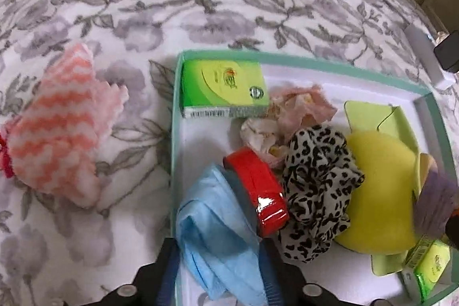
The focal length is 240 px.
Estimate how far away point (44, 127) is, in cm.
15.0
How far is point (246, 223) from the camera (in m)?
0.14
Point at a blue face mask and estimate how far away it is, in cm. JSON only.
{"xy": [218, 242], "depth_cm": 13.5}
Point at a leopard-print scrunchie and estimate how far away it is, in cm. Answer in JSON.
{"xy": [322, 175], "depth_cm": 13.8}
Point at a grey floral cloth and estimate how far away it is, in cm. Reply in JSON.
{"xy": [208, 0], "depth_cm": 22.9}
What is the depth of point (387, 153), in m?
0.16
